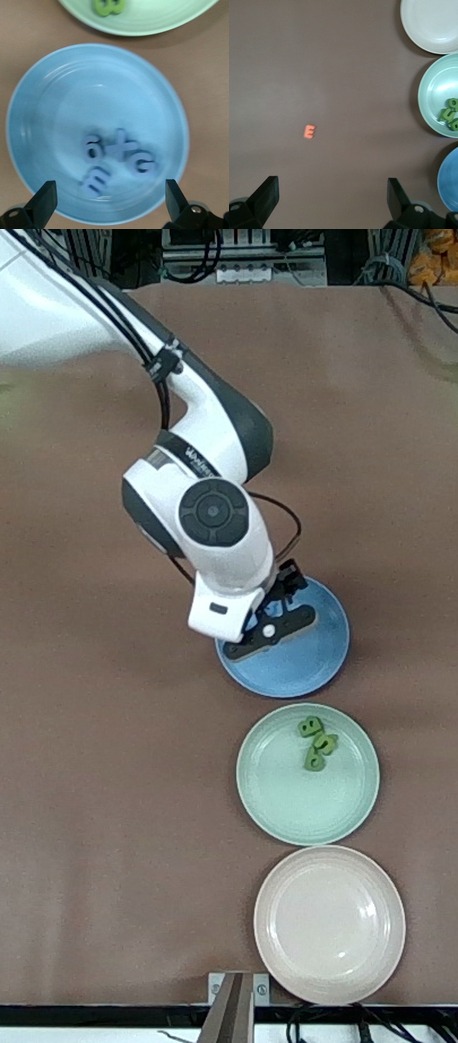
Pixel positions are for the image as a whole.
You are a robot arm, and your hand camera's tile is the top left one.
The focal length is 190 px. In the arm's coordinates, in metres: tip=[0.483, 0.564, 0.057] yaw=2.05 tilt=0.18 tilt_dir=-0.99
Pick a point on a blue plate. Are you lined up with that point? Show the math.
Blue plate: pixel (65, 110)
Going straight down, the gripper lands at: (121, 161)
Gap right in the image: about -0.069 m
Gap up in the image: about 0.058 m
Image right, in the arm's axes = (cos(yaw), sin(yaw)) = (cos(2.05), sin(2.05)) = (-0.461, 0.887)
Image up, in the arm's axes = (-sin(yaw), cos(yaw)) = (-0.887, -0.461)
Move = gap right * image right + gap up * image up = -0.069 * (-0.461, 0.887) + 0.058 * (-0.887, -0.461) = (-0.020, -0.088) m
Target = tip + move = (0.483, 0.564) + (-0.020, -0.088) = (0.463, 0.476) m
Length of the move = sqrt((-0.020)^2 + (-0.088)^2) = 0.090 m
Lined up (within 0.02 m)? 0.090 >= 0.02, so no
